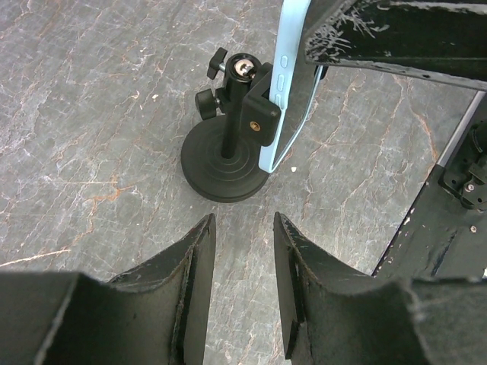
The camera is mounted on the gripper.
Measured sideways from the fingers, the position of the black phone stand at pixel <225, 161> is 24 mm to the left.
